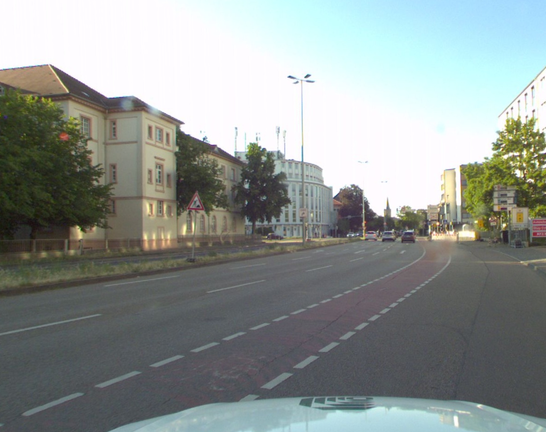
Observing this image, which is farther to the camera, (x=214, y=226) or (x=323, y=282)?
(x=214, y=226)

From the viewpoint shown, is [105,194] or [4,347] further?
[105,194]

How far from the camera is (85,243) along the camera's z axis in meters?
40.6

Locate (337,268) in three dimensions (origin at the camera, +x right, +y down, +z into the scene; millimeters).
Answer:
(2693, 2068, 17950)

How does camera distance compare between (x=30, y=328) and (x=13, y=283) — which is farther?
(x=13, y=283)

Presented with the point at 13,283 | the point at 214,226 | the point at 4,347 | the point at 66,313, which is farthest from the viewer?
the point at 214,226

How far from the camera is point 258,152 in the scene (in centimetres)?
6887

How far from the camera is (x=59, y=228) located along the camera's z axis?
1547 inches

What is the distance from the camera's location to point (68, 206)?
33571 millimetres

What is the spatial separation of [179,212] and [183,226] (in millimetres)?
1834

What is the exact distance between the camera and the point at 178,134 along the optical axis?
1960 inches

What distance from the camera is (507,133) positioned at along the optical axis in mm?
37115

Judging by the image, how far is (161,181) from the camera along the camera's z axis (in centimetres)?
4542

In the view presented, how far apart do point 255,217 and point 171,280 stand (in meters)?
57.5

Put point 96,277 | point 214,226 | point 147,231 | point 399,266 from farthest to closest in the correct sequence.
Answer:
1. point 214,226
2. point 147,231
3. point 399,266
4. point 96,277

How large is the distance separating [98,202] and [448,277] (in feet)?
117

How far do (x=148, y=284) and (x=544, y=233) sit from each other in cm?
3034

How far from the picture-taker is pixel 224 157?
223ft

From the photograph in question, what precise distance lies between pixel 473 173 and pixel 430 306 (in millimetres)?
46322

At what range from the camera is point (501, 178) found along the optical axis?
39.9 meters

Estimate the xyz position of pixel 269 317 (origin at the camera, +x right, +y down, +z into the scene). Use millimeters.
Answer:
(-14, 1737, 7841)

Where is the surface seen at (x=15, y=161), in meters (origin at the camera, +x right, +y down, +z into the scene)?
(-13.32, -2.80, 25.85)

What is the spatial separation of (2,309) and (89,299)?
1616mm
